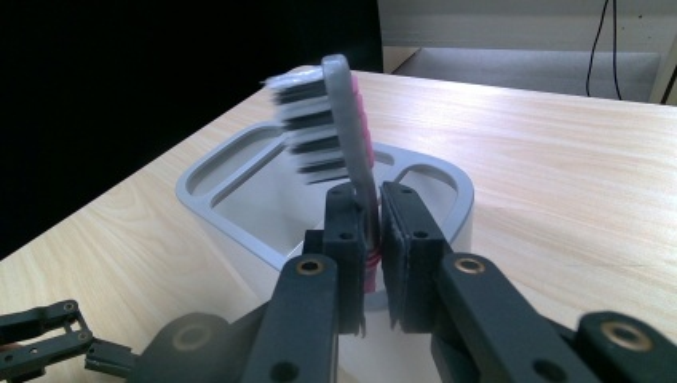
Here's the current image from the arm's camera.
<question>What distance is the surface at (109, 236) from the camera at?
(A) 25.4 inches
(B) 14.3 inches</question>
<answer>(B) 14.3 inches</answer>
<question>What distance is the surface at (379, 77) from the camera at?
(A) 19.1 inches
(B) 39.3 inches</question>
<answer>(A) 19.1 inches</answer>
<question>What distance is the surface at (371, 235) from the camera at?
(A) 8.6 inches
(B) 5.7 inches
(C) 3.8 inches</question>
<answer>(C) 3.8 inches</answer>
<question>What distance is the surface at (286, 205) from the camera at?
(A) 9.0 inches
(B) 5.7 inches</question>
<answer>(A) 9.0 inches</answer>
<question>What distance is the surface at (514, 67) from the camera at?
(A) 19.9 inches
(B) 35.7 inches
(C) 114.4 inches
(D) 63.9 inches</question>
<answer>(D) 63.9 inches</answer>
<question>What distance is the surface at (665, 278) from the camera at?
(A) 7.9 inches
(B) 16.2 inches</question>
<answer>(A) 7.9 inches</answer>
